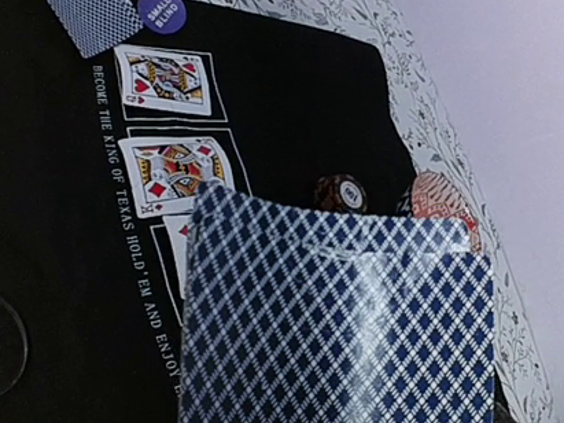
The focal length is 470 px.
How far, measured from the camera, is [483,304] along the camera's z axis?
0.233ft

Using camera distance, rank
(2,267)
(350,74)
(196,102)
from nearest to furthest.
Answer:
(2,267) → (196,102) → (350,74)

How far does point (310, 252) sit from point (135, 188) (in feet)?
0.85

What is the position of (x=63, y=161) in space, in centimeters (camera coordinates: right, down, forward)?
(-14.6, -3.1, 28.9)

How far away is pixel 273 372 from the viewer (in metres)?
0.07

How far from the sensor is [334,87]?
505 mm

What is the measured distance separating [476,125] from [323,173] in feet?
1.13

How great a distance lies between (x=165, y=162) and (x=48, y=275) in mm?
120

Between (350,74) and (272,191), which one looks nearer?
(272,191)

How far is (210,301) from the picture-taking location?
0.242 feet

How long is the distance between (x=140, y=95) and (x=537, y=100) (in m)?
0.53

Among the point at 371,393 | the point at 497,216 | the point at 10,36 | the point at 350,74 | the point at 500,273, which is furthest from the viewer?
the point at 497,216

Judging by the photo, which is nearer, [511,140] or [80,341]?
[80,341]

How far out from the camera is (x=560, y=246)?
0.55 meters

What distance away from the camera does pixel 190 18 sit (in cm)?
40.0

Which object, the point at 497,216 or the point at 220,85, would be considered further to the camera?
the point at 497,216

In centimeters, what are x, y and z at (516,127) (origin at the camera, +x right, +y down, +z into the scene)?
(33.4, -12.0, 60.3)

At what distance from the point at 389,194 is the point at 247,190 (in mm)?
184

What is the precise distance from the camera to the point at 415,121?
0.60 meters

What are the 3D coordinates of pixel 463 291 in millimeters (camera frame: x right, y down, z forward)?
(29, 13, 72)

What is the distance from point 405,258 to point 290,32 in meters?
0.46

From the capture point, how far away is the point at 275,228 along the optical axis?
0.08m

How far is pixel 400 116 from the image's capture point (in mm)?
588
